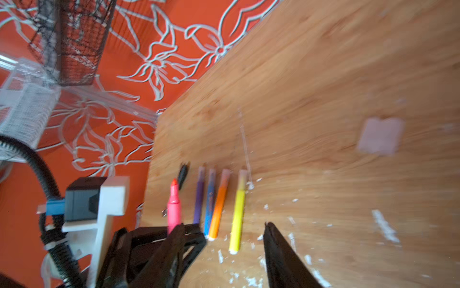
For a time-of-flight sensor at the lens, would the pink-red pen located at x=175, y=216 or the purple pen located at x=200, y=185 return its echo earlier? Answer the purple pen located at x=200, y=185 or the pink-red pen located at x=175, y=216.
Answer: The pink-red pen.
If they were exactly equal in size, which would fill less of the frame: the pink-red pen located at x=175, y=216 or the purple pen located at x=200, y=185?
Answer: The purple pen.
